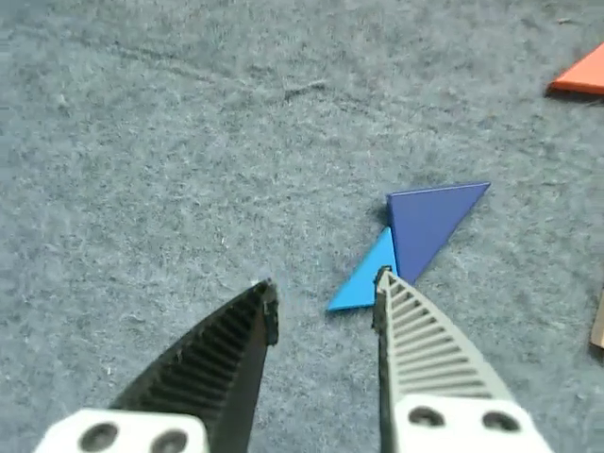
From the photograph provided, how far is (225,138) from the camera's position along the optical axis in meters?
0.207

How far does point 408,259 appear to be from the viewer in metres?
0.193

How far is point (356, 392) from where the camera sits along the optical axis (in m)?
0.201

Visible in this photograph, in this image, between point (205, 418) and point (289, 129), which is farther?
point (289, 129)

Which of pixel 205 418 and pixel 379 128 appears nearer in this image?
pixel 205 418

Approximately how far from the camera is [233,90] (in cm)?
20.7

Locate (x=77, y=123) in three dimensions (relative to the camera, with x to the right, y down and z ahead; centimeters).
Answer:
(-10.9, -5.1, 20.9)

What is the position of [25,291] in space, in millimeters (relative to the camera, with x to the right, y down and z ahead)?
(-134, 31, 207)

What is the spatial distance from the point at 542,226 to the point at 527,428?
15.4 cm

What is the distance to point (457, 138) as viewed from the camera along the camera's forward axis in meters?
0.203

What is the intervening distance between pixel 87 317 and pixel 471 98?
0.212 meters

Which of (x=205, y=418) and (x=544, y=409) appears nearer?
(x=205, y=418)

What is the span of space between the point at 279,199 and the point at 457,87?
0.100 m

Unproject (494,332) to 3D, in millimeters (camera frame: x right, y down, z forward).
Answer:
(90, 49, 200)

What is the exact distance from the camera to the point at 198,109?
20.8 centimetres

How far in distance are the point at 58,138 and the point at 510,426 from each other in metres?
0.220

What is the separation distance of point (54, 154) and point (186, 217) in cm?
7.2

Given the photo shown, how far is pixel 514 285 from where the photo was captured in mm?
200

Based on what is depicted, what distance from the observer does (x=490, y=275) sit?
0.659ft

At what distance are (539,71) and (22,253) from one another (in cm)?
26.4

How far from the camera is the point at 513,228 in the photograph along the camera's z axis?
0.201 metres
